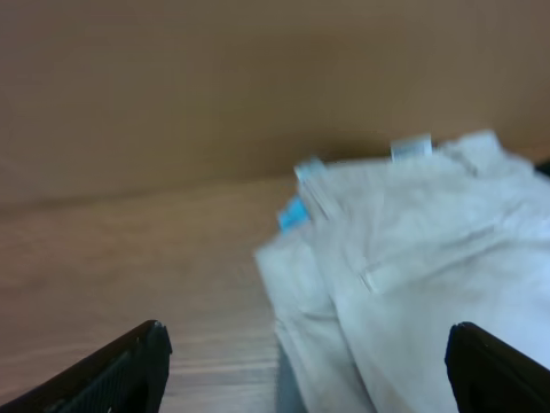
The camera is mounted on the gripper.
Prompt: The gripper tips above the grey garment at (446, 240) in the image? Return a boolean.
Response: false

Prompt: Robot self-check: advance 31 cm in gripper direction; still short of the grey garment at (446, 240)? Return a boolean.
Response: false

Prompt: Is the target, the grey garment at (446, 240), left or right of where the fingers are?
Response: right

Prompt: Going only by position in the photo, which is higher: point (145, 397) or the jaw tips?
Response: the jaw tips

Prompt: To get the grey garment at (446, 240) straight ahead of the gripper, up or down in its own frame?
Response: down

